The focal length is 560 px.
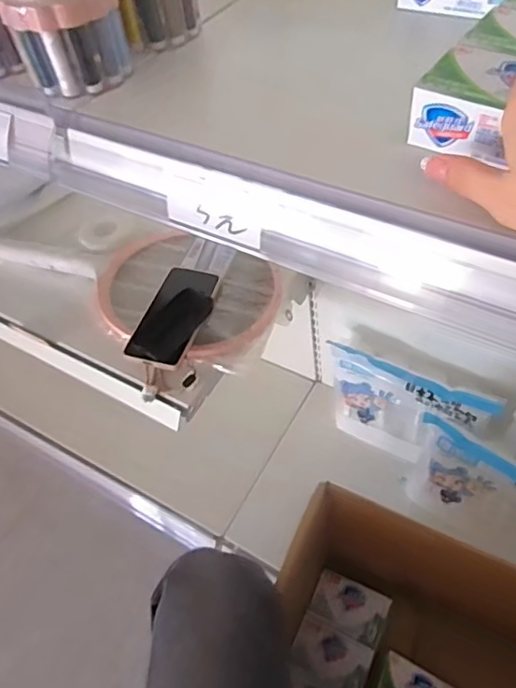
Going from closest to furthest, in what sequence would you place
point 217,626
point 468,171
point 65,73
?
point 468,171, point 65,73, point 217,626

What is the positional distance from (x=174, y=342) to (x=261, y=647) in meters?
0.346

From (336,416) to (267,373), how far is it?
0.634 ft

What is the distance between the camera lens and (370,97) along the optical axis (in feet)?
1.472

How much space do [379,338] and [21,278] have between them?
0.565m

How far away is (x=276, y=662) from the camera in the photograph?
1.788 ft

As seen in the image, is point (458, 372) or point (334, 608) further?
point (458, 372)

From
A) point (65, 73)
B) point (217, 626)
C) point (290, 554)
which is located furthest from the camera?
point (290, 554)

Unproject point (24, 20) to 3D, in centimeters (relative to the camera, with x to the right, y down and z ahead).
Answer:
(-15.1, -21.0, 35.3)

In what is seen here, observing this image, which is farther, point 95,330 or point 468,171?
point 95,330

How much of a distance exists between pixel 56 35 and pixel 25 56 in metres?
0.035

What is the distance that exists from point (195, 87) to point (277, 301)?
39.1 centimetres

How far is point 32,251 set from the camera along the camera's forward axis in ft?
2.861

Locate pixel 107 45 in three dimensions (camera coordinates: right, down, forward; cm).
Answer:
(-10.6, -21.0, 38.2)

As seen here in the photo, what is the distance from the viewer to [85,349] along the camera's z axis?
0.787 m

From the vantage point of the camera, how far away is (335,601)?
2.588 feet

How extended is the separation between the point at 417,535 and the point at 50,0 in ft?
2.110

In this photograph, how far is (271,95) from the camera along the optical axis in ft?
1.454

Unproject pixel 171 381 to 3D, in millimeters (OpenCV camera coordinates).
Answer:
(-108, 45, 718)

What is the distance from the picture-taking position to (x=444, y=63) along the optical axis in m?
0.305

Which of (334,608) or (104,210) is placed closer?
(334,608)

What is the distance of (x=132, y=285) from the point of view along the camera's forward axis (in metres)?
0.814

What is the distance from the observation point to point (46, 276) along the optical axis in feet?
2.778
